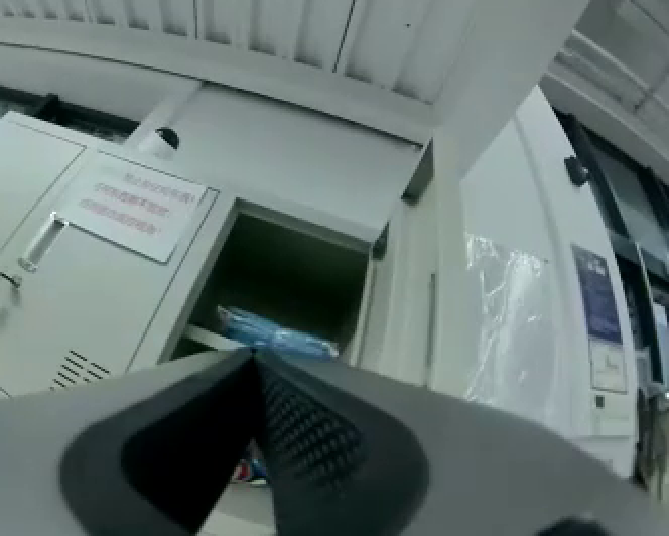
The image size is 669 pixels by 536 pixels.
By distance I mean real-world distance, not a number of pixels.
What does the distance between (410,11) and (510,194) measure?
0.962 metres

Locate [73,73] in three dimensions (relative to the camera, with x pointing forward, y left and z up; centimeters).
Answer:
(105.9, 141.8, 104.7)

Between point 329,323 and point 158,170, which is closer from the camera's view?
point 158,170

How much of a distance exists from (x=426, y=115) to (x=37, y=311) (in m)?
1.530

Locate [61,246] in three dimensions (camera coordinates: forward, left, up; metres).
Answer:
(0.349, 0.409, 0.014)

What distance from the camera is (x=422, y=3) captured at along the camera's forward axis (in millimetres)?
952

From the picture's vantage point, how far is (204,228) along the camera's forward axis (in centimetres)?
43.8

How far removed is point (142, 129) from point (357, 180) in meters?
0.910

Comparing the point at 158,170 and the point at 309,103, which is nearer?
the point at 158,170

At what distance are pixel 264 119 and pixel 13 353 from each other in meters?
1.232

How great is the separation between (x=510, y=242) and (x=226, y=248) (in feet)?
3.929

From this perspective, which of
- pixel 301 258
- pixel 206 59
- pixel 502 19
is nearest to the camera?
pixel 301 258

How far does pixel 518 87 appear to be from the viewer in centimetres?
96.1

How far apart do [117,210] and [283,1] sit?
122.4 cm

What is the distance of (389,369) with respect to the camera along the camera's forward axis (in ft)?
0.977

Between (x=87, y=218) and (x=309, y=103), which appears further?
(x=309, y=103)

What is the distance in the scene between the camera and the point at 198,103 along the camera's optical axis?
3.753 feet

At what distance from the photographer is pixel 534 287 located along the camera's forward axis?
2.213 feet

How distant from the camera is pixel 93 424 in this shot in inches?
1.93

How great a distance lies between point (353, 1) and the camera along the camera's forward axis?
974 mm

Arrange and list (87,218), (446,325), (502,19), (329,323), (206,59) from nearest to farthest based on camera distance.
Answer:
(446,325) → (87,218) → (329,323) → (502,19) → (206,59)

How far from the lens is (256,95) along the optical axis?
1.265 meters

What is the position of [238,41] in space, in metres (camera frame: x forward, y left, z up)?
(1.164, 0.420, 1.092)
